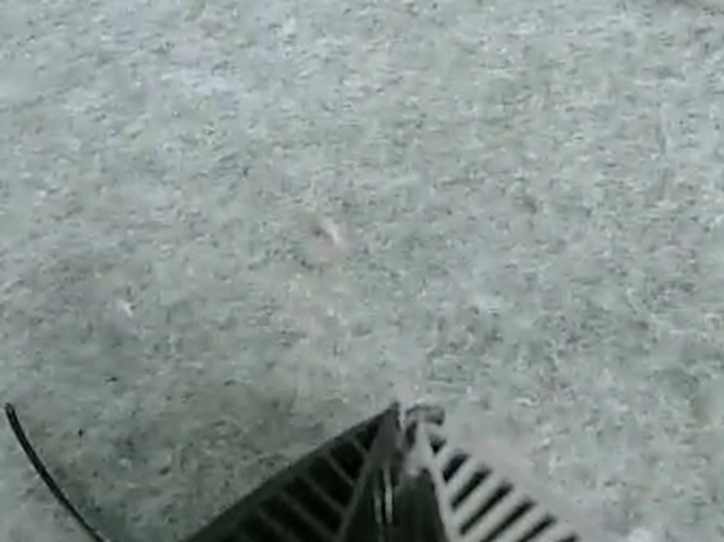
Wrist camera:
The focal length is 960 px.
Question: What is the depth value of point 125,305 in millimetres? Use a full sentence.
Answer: Point 125,305 lies at roughly 241 millimeters from the camera.

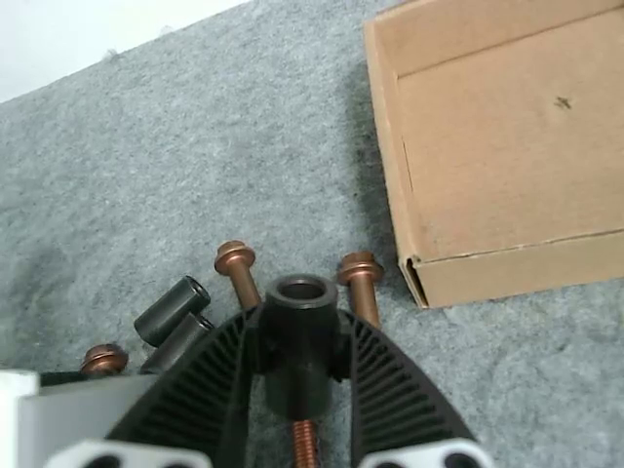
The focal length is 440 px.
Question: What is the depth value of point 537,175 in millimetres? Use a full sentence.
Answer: Point 537,175 lies at roughly 194 millimeters from the camera.

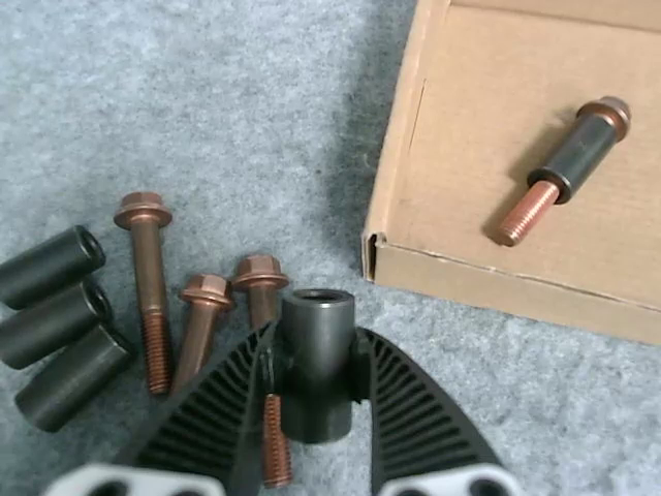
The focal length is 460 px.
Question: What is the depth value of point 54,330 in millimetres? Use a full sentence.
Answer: Point 54,330 lies at roughly 157 millimeters from the camera.

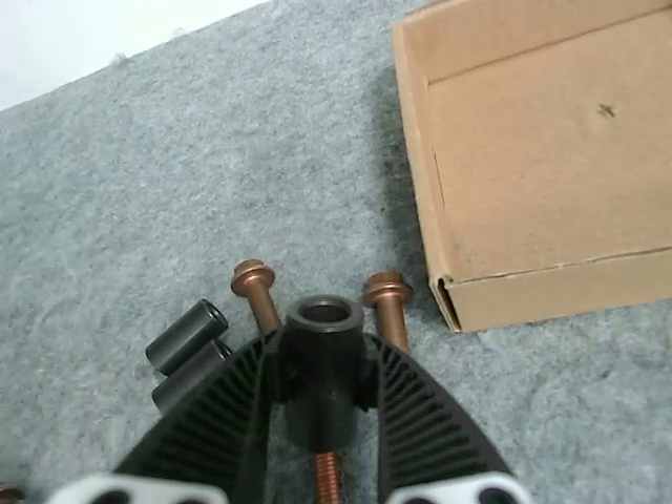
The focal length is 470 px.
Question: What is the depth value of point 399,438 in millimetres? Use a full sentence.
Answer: Point 399,438 lies at roughly 90 millimeters from the camera.

